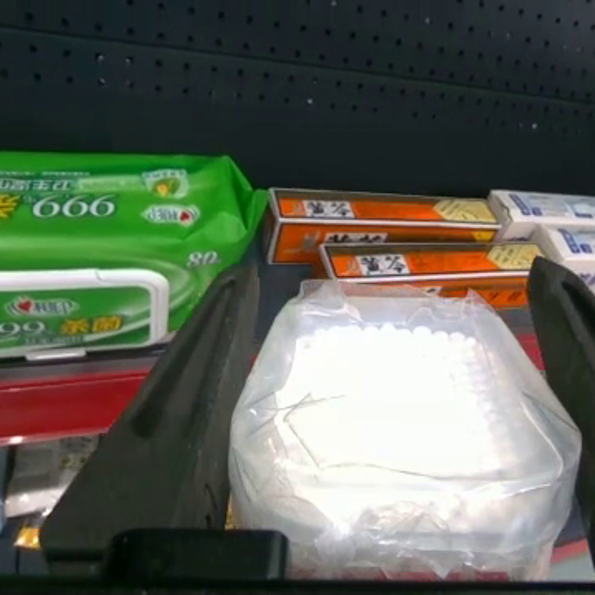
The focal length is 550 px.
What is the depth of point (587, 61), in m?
0.618
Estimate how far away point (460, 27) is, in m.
0.545
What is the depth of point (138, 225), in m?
0.262
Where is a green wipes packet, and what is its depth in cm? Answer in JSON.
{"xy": [20, 248], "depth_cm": 24.1}
